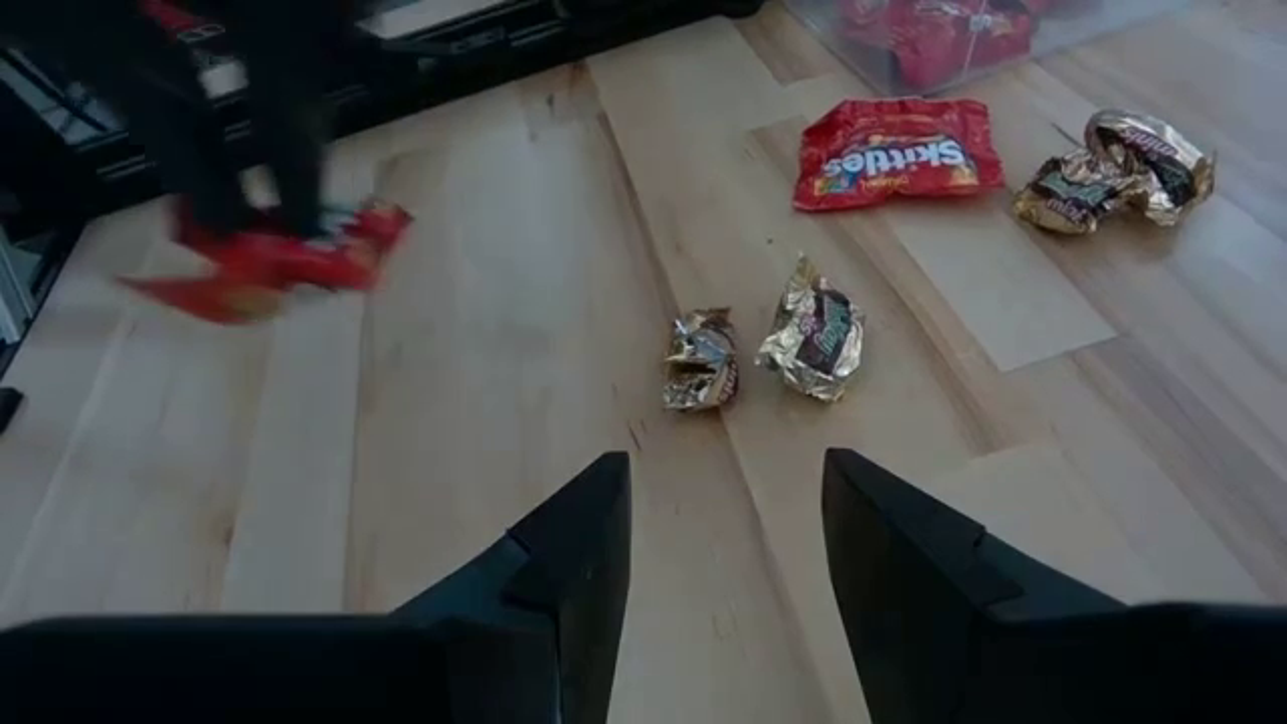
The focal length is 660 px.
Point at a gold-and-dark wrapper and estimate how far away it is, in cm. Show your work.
Position in the image: (811, 350)
Endpoints: (778, 312), (860, 353)
Size in pixels = √((860 − 778)² + (353 − 312)²) = 92 px
Actual size ≈ 3.1 cm
Depth = focal length × actual size ÷ size in pixels = 660 × 3.1 ÷ 92 = 22.2 cm
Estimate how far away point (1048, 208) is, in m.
0.242
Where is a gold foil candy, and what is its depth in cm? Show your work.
Position in the image: (1133, 139)
Endpoints: (1088, 121), (1202, 201)
Size in pixels = √((1202 − 1088)² + (201 − 121)²) = 139 px
Actual size ≈ 4.8 cm
Depth = focal length × actual size ÷ size in pixels = 660 × 4.8 ÷ 139 = 22.8 cm
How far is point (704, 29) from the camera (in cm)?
40.6
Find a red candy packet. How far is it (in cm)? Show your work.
Position in the image: (905, 147)
Endpoints: (801, 158), (989, 143)
Size in pixels = √((989 − 801)² + (158 − 143)²) = 189 px
Actual size ≈ 7.9 cm
Depth = focal length × actual size ÷ size in pixels = 660 × 7.9 ÷ 189 = 27.6 cm
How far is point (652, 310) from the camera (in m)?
0.266
